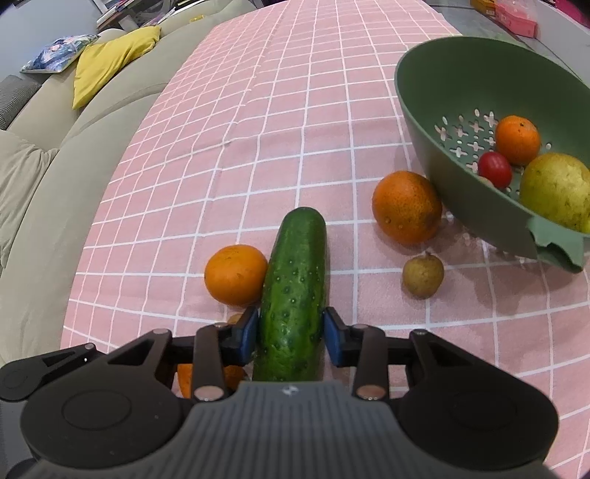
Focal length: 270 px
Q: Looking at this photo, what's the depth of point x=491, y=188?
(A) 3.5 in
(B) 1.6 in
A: A
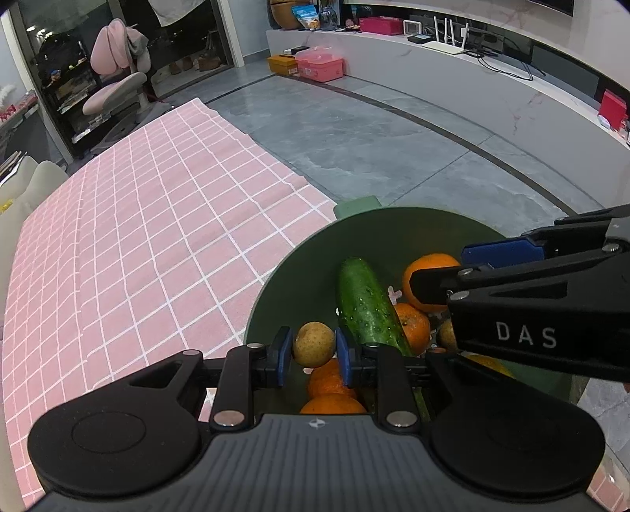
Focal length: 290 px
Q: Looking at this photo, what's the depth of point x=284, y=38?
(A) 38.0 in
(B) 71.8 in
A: B
